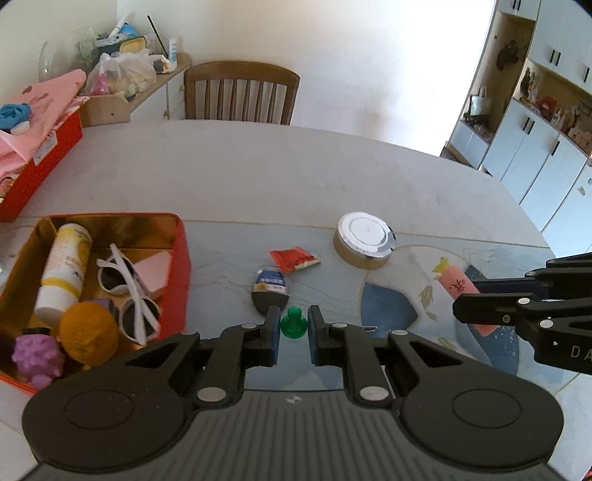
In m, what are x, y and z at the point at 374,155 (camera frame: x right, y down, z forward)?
(0.164, -0.184, 0.523)

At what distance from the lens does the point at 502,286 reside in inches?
5.65

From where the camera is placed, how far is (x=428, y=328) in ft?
0.90

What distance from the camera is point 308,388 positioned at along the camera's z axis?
0.715ft

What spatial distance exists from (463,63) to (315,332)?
1.46m

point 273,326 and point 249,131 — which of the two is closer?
point 273,326

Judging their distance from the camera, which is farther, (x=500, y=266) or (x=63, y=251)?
(x=500, y=266)

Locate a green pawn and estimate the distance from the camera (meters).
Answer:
(293, 324), 0.139 meters

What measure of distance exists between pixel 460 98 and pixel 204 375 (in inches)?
60.94

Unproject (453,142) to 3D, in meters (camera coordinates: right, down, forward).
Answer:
(1.835, -1.195, 2.624)

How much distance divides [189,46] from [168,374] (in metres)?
1.22

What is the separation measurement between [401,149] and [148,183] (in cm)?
52.7

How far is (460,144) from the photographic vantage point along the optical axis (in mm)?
2509

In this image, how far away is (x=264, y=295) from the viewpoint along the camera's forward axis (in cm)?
25.9

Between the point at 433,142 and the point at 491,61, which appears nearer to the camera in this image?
the point at 433,142

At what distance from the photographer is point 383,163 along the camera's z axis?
1.666 ft

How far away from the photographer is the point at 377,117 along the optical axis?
1167 millimetres

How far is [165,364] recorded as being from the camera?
0.231 ft
